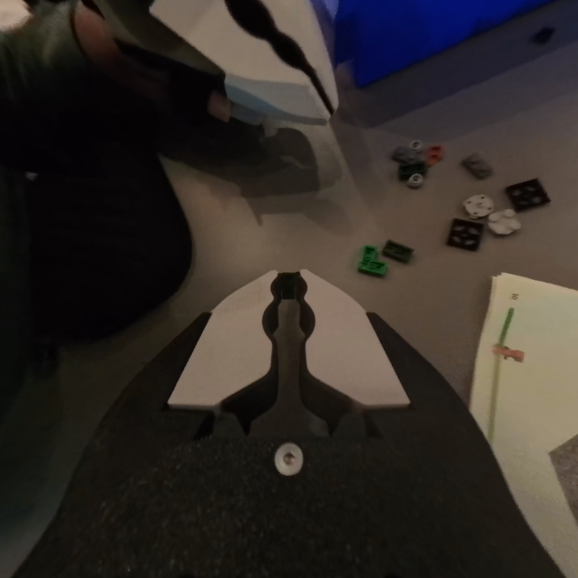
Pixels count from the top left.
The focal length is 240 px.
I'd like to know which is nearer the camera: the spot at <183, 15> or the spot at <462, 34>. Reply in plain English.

Out of the spot at <183, 15> and the spot at <462, 34>, closest to the camera is the spot at <183, 15>.

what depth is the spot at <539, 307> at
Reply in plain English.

The spot at <539, 307> lies at roughly 5.0 inches from the camera.

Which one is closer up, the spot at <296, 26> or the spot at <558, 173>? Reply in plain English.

From the camera's viewpoint, the closer of the spot at <296, 26> and the spot at <558, 173> is the spot at <296, 26>.

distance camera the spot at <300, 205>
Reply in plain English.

The depth of the spot at <300, 205> is 6.8 inches.

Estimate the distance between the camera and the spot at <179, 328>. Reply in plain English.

The depth at the spot at <179, 328> is 6.7 inches.

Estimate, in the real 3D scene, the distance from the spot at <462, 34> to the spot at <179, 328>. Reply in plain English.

The spot at <179, 328> lies at a distance from the spot at <462, 34> of about 11.2 inches.

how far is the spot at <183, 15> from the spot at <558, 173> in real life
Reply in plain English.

Straight-line distance, the spot at <558, 173> to the spot at <183, 15>: 8.5 inches.

